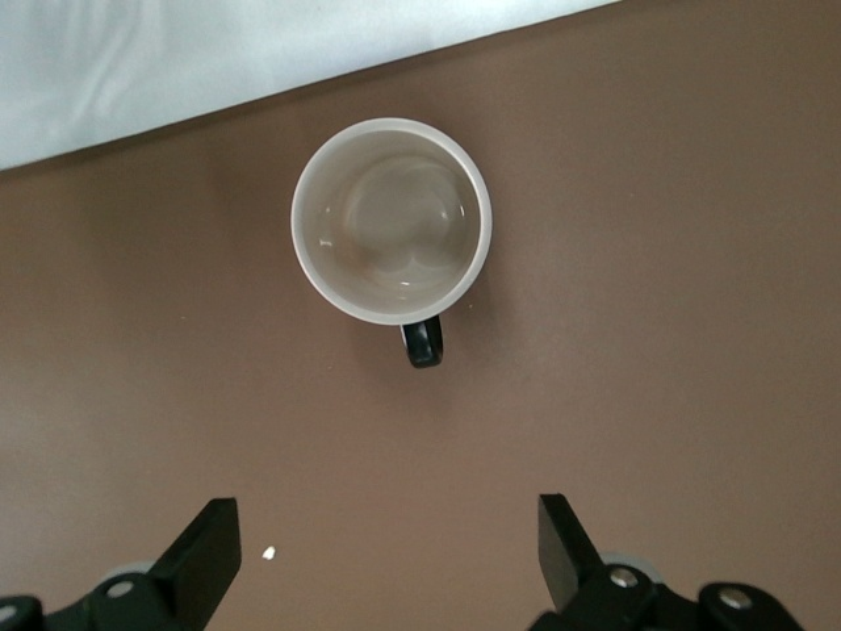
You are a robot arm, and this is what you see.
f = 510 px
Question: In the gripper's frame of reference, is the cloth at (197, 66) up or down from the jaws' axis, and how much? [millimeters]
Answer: 199 mm up

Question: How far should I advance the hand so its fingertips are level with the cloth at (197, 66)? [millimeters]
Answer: About 180 mm

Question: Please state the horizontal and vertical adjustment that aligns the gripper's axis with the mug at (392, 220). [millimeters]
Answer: 8 mm left; 102 mm up

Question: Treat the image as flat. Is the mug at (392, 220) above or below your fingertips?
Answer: Above

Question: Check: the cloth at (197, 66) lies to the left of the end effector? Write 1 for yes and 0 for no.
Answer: 1

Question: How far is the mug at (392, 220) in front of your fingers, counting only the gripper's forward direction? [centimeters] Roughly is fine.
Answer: About 17 cm

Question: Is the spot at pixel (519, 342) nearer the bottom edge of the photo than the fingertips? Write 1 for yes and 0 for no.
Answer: 0

